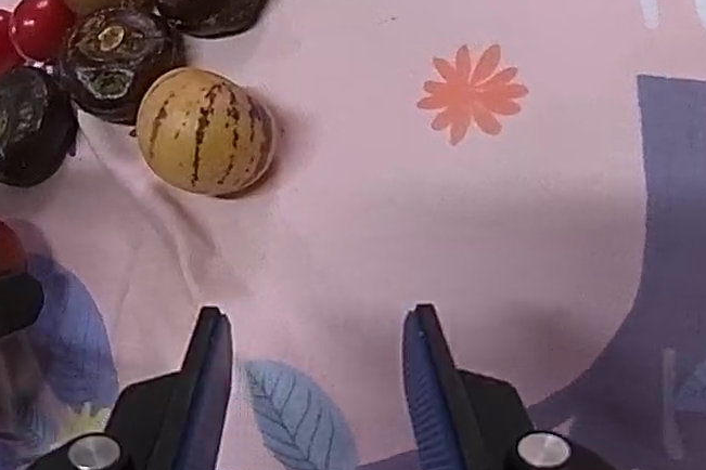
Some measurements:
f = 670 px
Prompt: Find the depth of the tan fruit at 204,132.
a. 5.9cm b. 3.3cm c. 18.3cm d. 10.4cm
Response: c

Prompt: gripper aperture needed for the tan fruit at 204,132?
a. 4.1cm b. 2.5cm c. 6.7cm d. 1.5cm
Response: a

